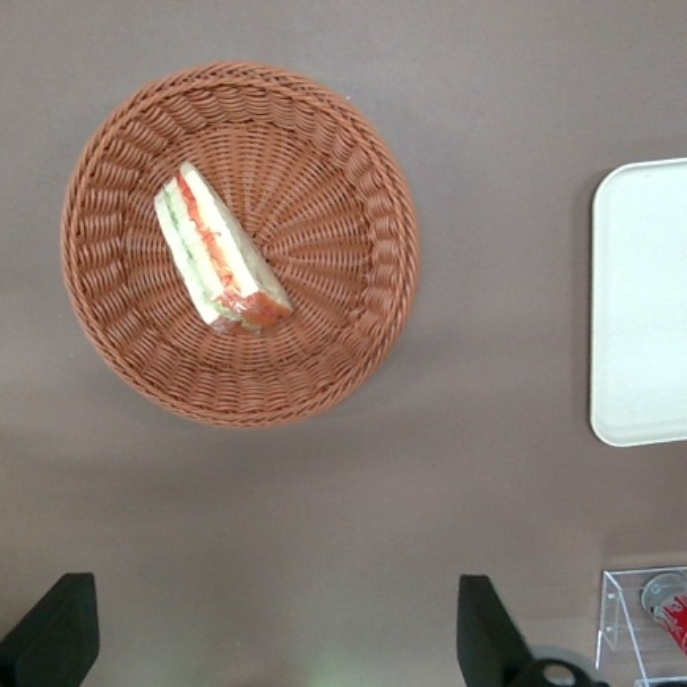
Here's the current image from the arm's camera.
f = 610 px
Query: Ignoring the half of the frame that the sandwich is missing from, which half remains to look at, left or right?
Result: left
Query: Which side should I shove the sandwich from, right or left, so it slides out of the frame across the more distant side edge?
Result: left
